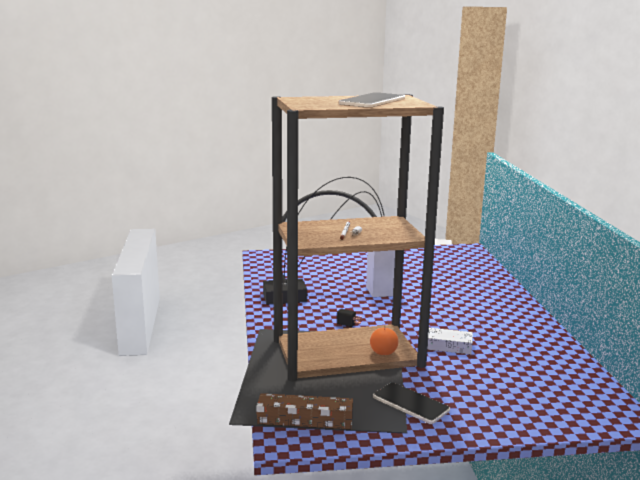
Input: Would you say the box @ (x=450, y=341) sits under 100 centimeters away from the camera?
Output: No.
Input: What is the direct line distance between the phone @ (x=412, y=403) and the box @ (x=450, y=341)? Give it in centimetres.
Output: 27 centimeters.
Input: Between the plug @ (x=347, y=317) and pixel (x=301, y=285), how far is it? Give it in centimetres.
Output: 21 centimeters.
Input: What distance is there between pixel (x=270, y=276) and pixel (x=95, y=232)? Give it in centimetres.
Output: 265 centimeters.
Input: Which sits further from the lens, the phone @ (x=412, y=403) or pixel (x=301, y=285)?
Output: Pixel (x=301, y=285).
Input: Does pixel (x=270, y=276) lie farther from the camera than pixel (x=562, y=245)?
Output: Yes.
